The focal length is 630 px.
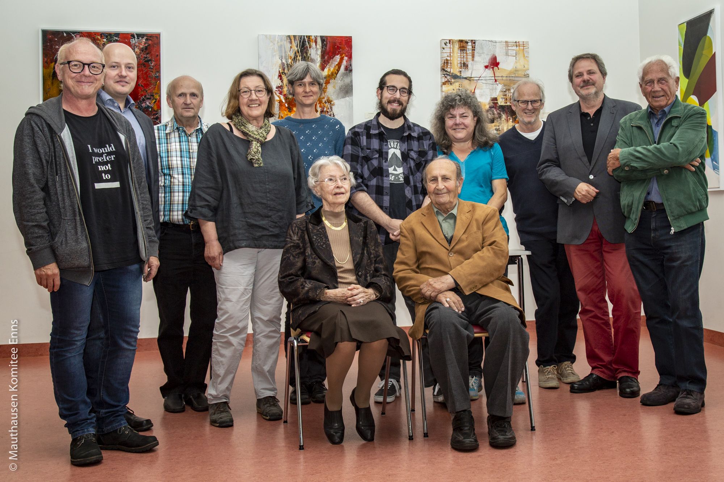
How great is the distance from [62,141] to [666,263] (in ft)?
9.73

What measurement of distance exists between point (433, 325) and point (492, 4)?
387 cm

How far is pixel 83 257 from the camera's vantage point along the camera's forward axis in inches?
103

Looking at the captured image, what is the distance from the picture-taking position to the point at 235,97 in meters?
3.32

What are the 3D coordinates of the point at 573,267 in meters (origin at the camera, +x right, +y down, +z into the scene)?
(1.26, 0.16, 3.74)

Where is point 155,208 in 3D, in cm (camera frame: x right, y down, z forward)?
(-106, -17, 323)

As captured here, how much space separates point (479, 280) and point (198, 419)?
1.66m

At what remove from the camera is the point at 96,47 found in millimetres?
2676

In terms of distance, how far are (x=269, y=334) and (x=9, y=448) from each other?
1307 mm

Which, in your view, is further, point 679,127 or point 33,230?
point 679,127

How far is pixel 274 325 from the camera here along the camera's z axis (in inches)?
132

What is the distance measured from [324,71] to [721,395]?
380 cm

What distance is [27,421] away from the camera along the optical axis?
132 inches

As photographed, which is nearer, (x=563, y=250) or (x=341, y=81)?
(x=563, y=250)

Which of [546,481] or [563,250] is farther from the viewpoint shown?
[563,250]

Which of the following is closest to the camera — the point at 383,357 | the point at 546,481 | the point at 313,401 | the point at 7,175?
the point at 546,481

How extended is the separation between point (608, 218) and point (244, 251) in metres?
2.04

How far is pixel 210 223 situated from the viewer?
3.22 m

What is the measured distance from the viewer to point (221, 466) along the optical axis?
262 cm

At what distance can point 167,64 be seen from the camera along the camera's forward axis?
205 inches

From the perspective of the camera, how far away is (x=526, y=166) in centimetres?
394

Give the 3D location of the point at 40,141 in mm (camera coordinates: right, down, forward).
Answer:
(-1312, -408, 2557)

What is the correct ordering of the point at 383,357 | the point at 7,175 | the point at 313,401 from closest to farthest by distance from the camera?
1. the point at 383,357
2. the point at 313,401
3. the point at 7,175
